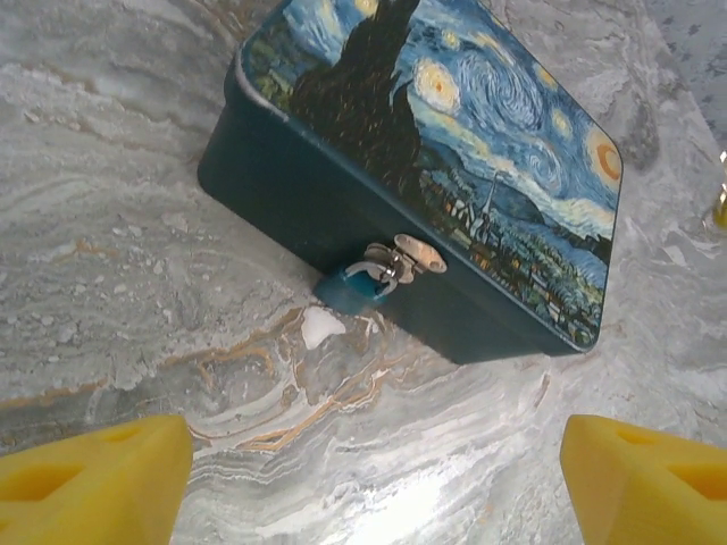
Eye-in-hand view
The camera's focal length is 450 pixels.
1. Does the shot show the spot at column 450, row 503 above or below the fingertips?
Below.
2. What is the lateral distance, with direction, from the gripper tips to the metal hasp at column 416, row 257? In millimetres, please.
15 millimetres right.
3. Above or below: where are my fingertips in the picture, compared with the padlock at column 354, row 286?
Below.
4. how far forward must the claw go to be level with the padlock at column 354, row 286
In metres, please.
Around 0.100 metres.
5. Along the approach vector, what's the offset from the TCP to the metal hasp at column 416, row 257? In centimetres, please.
Around 8.0 centimetres.
